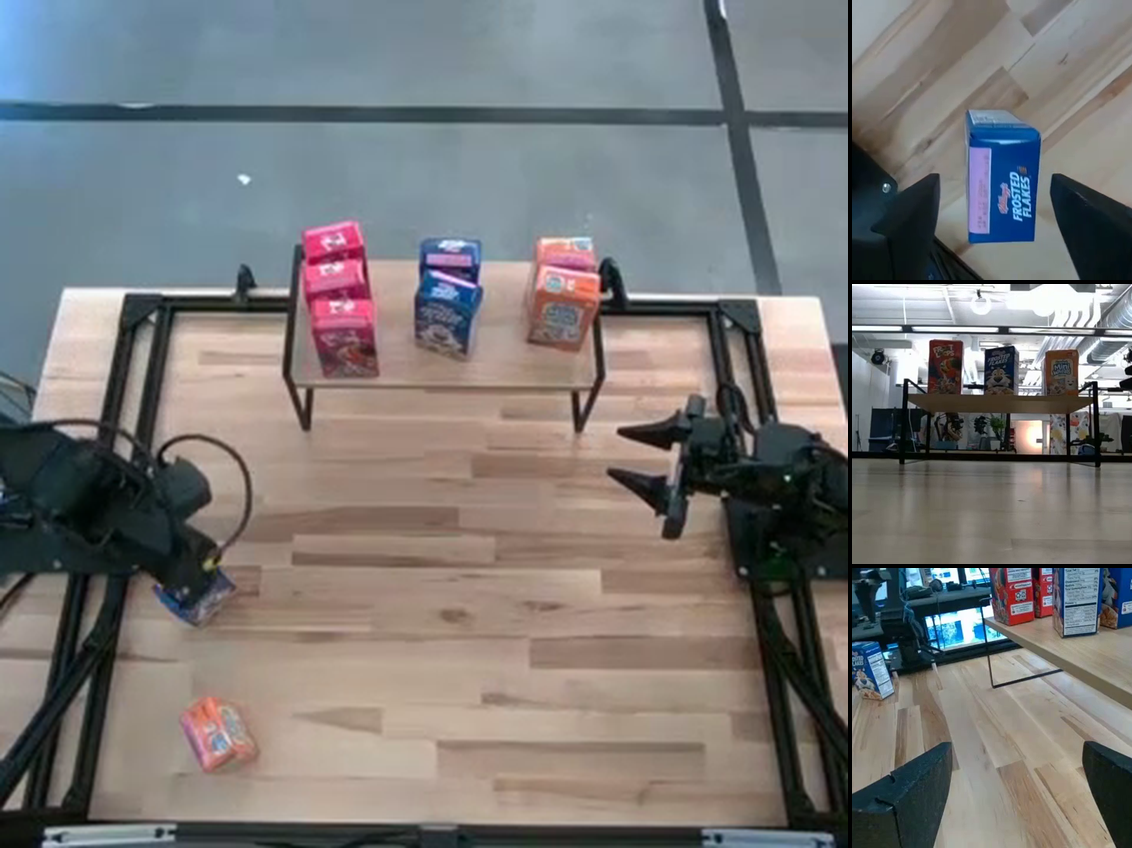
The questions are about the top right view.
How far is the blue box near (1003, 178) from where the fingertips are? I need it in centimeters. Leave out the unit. 4
